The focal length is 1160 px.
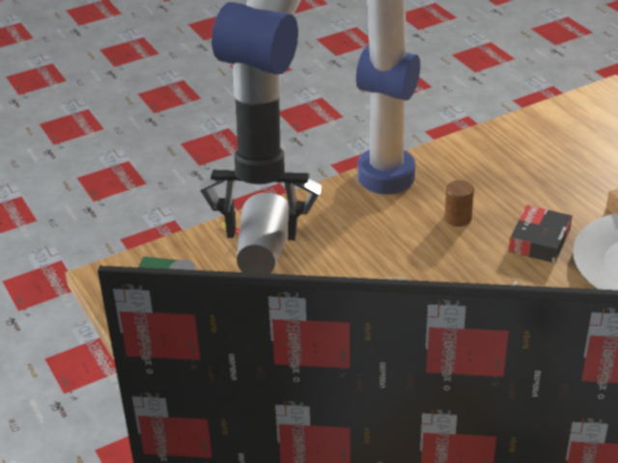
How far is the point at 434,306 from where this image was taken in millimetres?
1024

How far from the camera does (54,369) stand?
246.9 cm

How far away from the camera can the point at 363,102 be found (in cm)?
325.4

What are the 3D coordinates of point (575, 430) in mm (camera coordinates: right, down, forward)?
(256, 191, 1107)

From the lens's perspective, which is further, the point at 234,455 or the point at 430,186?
the point at 430,186

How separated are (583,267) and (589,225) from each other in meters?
0.097

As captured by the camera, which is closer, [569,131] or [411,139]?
[569,131]

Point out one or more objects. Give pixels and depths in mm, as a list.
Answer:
- cylinder (459, 203): 1711 mm
- cup (262, 232): 1408 mm

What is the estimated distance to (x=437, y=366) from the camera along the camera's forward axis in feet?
3.513

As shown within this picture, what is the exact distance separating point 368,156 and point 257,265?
18.94 inches

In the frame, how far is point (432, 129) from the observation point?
10.304ft

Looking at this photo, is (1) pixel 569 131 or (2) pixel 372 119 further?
(1) pixel 569 131

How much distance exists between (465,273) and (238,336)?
0.655 m

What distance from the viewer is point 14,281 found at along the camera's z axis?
2.697 m

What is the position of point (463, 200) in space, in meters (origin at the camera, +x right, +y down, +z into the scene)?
(0.228, -0.046, 1.708)

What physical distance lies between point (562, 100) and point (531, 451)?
1.002 metres

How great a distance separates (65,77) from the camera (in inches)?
133.92

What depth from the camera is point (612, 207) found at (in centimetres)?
175.0
